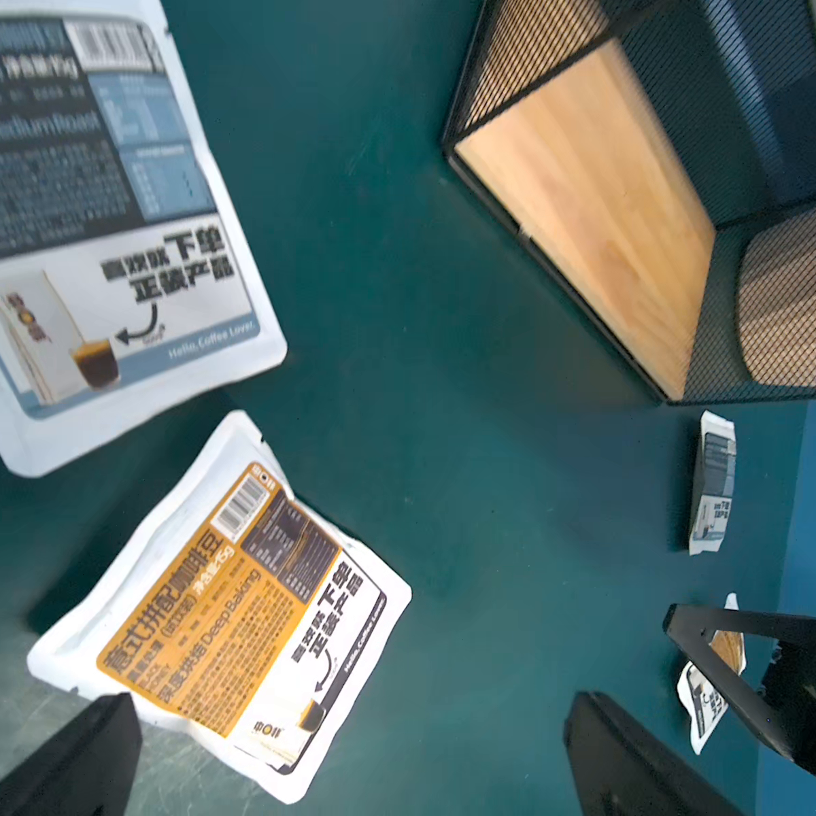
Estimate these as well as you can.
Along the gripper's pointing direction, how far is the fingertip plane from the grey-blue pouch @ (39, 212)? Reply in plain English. About 81 mm along the axis.
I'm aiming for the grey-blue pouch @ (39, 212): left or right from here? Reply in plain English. The grey-blue pouch @ (39, 212)? left.
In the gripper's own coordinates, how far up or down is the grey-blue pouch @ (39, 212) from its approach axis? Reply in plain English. 82 mm up in the tool frame.
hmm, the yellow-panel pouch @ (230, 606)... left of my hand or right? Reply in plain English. My answer: left.
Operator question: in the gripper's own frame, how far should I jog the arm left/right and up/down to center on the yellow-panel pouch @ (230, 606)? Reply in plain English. Move 44 mm left and 38 mm down.
